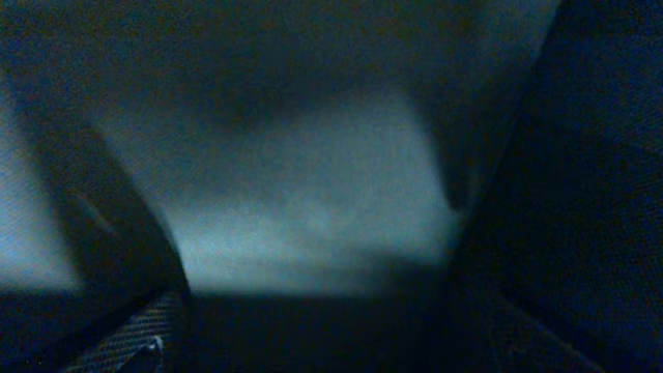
What is the distance between the camera and the spot at pixel x=199, y=260 in meters?
About 0.099 metres
Depth to the spot at pixel x=19, y=23, please. [meters]
About 0.068 metres
Camera-to-spot at pixel x=21, y=324 range in meters?
About 0.093 metres
what depth is the spot at pixel x=461, y=132 at
[meters]
About 0.104 metres
Is it more than 0.2 metres from the camera to the spot at pixel x=418, y=25?
No
Tell me how far into the scene the spot at pixel x=496, y=25 sits, measured from the camera. [meters]
About 0.093 metres
Give the depth of the spot at pixel x=54, y=133 relative to the camera. [meters]
About 0.077 metres
